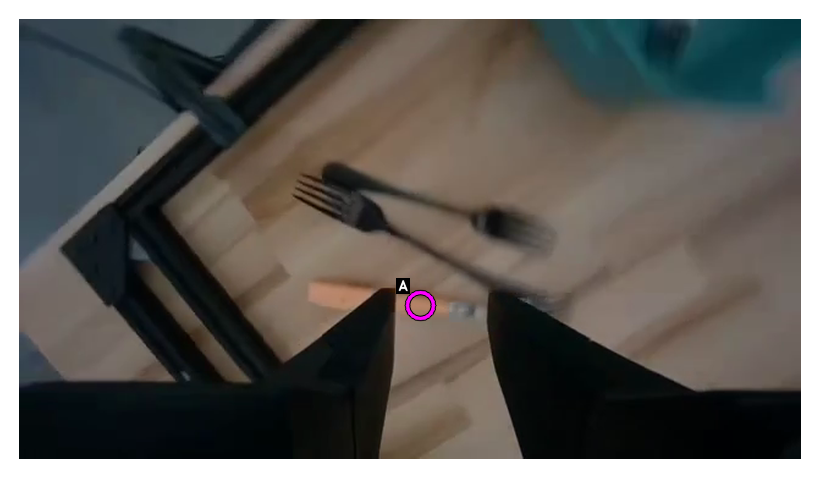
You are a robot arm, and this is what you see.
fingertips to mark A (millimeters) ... 198
